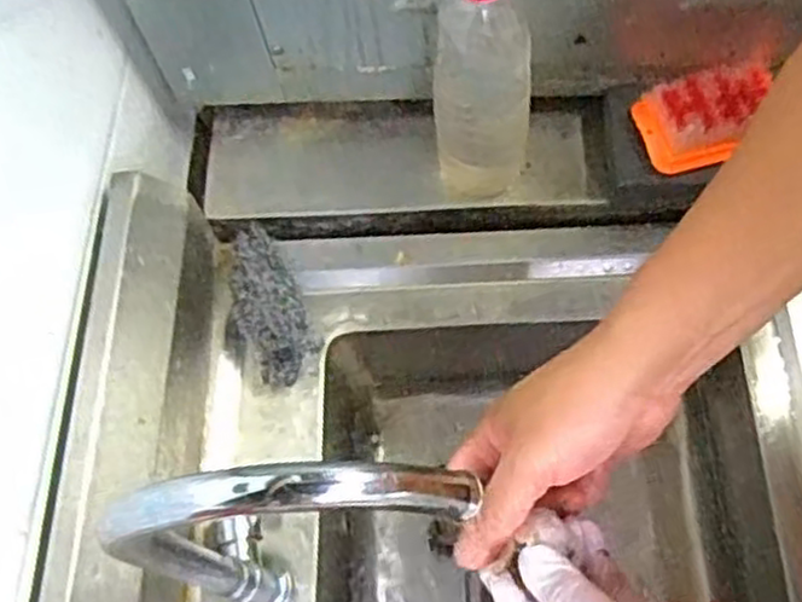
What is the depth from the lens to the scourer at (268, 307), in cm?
61.5
